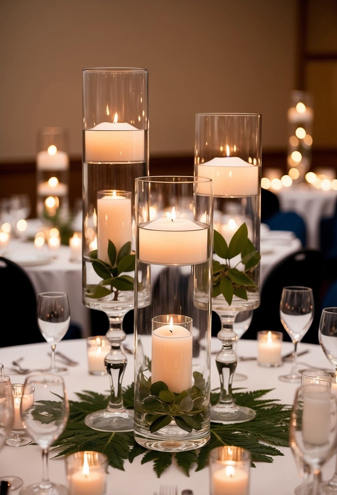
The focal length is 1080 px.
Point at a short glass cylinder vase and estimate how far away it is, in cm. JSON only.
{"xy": [173, 313], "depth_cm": 161.5}
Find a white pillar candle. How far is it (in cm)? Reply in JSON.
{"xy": [113, 223], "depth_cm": 174.6}
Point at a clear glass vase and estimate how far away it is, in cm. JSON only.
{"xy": [231, 234], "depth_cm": 179.2}
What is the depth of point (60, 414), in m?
1.434
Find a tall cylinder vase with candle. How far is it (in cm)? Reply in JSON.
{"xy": [111, 211], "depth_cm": 174.4}
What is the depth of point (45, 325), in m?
1.887
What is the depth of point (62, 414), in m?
1.433
